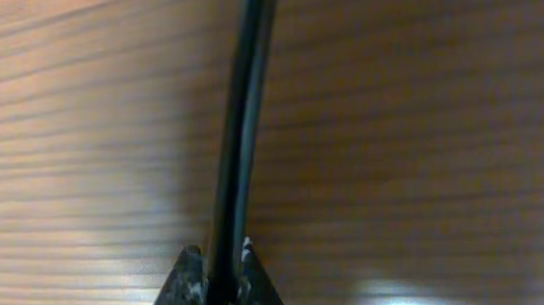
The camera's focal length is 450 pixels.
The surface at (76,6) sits 9.6cm from the camera.
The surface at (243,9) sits 8.8cm from the camera.
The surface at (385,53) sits 8.6cm from the camera.
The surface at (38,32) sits 9.9cm from the camera.
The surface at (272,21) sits 8.8cm from the camera.
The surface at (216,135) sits 9.5cm from the camera.
